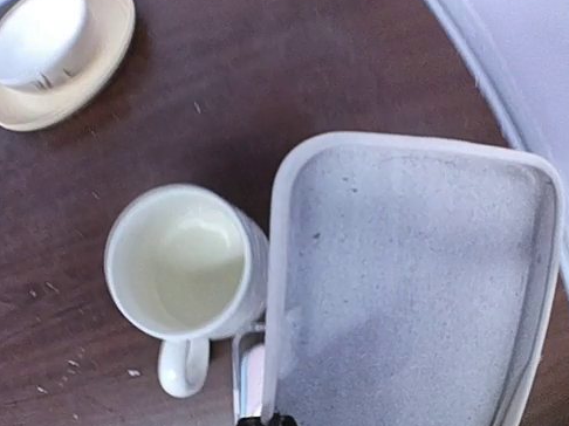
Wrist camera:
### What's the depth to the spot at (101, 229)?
About 32.0 centimetres.

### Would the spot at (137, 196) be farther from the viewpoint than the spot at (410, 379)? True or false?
True.

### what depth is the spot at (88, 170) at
About 33.4 centimetres.

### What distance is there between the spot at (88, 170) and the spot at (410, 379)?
About 32.6 centimetres.

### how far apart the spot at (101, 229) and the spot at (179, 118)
About 12.0 centimetres.

